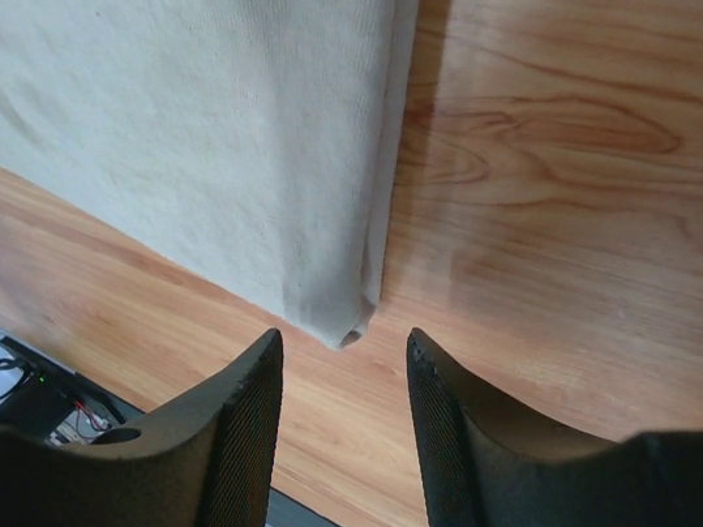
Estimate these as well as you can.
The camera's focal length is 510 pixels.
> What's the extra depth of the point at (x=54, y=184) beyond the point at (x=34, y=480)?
Roughly 168 mm.
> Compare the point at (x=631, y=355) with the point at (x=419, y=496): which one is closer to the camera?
The point at (x=631, y=355) is closer to the camera.
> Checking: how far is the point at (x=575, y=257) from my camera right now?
Roughly 120 mm.
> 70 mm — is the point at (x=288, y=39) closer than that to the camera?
No.
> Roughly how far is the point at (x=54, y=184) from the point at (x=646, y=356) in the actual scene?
About 220 mm apart.
